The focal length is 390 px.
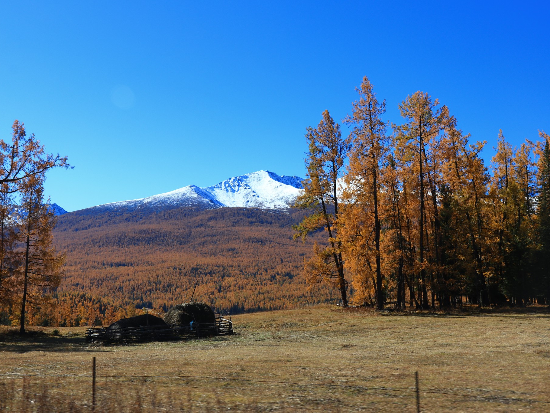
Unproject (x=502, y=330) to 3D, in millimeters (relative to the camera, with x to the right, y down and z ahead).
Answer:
(11527, 6287, 20074)

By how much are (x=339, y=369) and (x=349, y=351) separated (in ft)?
14.1

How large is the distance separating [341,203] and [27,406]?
88.1 ft

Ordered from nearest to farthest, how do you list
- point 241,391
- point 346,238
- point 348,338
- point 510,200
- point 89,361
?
point 241,391, point 89,361, point 348,338, point 346,238, point 510,200

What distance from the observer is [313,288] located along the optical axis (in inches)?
1325

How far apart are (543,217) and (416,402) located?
3466 centimetres

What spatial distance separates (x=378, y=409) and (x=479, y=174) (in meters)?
30.1

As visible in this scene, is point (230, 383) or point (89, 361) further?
point (89, 361)

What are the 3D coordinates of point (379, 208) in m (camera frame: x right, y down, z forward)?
(8.39, 0.12, 31.60)

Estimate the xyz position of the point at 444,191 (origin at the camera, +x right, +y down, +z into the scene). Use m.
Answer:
(15.21, -1.31, 35.38)

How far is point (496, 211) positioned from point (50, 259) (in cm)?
3809

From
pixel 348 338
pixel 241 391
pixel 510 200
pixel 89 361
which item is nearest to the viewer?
pixel 241 391

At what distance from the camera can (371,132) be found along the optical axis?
3014 centimetres

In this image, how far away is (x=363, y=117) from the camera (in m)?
30.2

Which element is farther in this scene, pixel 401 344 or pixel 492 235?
pixel 492 235

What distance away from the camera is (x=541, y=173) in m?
41.5

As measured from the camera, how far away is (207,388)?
33.8ft

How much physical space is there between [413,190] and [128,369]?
26.1 m

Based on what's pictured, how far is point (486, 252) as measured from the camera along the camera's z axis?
3379 cm

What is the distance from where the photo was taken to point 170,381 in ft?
36.4

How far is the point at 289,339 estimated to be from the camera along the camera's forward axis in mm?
22496

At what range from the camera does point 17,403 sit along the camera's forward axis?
8.63 metres

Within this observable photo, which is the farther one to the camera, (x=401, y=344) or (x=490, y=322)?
(x=490, y=322)
